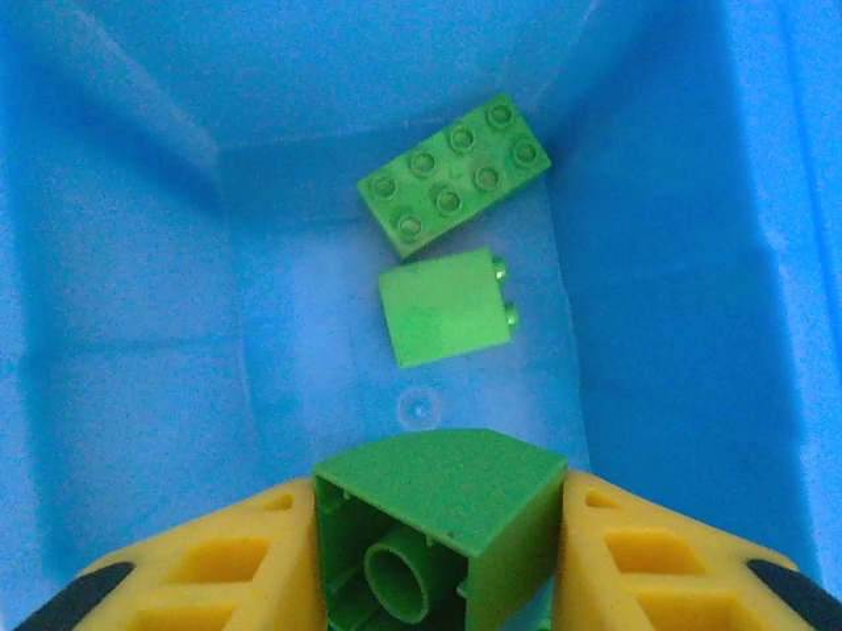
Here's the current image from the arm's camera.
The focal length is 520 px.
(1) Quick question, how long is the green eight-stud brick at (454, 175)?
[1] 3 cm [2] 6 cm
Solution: [2]
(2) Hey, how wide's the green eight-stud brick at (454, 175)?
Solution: 3 cm
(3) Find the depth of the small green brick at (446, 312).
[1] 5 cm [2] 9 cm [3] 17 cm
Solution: [3]
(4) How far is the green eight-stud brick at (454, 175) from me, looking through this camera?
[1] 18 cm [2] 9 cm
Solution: [1]
